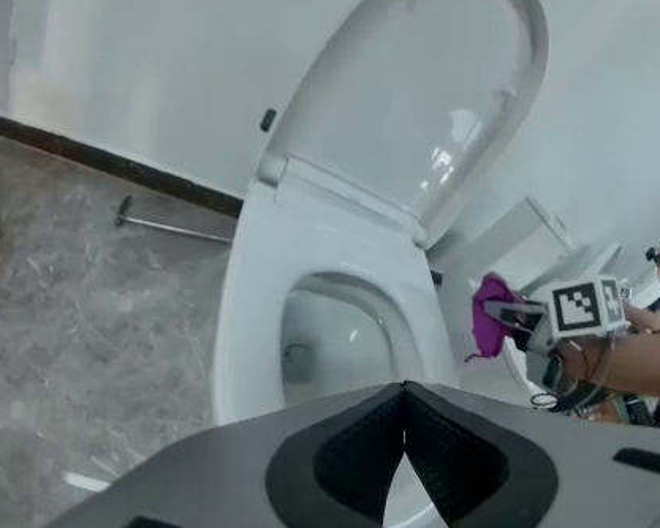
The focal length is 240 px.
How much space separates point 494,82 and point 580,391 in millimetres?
546

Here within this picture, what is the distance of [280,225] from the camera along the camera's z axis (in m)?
0.37

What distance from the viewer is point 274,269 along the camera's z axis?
0.33 m

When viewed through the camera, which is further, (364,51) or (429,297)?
(429,297)

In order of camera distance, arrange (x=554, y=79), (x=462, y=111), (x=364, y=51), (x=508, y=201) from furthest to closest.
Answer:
(x=508, y=201)
(x=554, y=79)
(x=462, y=111)
(x=364, y=51)

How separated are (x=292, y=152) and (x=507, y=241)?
2.276 ft

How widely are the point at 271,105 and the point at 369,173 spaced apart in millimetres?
443

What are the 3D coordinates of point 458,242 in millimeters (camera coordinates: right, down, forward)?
(645, -112, 1097)

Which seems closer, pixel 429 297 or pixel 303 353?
pixel 429 297

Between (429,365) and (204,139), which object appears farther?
(204,139)

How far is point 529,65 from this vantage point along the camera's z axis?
278 mm

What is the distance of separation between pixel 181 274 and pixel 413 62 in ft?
2.68

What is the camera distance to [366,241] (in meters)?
0.46

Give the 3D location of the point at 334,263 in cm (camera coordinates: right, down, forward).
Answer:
(0.7, -0.1, 39.9)

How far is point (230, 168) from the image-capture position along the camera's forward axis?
32.44 inches

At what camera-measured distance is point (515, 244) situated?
0.61 metres

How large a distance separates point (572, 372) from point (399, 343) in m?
0.31

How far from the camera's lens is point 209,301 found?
29.06 inches

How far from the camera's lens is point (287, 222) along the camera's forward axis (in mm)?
381

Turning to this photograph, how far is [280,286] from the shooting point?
32.3 centimetres

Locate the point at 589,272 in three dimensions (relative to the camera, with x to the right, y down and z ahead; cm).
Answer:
(166.3, 6.3, 98.5)

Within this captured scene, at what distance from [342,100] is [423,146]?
0.18m

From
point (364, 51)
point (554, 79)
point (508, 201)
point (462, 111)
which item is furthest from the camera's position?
point (508, 201)
